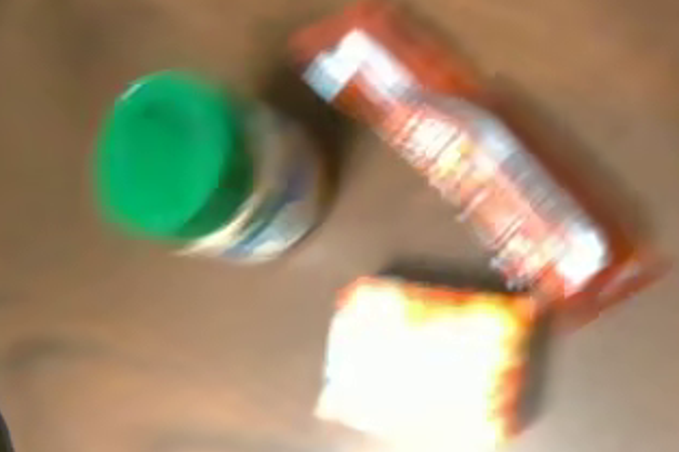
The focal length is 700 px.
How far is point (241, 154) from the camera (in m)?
0.273
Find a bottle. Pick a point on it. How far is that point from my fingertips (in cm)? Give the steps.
Where the fingertips would meet: at (349, 451), depth ≈ 9.5 cm
Bottle: at (206, 167), depth ≈ 26.2 cm
Forward = object depth − fingertip depth = 26.2 − 9.5 = 16.7 cm
Right of the fingertips ≈ -5.4 cm
Down from the fingertips ≈ -4.5 cm
Total distance = √(forward² + right² + down²) = √(16.7² + (-5.4)² + (-4.5)²) = 18.1 cm
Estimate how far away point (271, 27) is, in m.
0.365
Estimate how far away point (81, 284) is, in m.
0.385
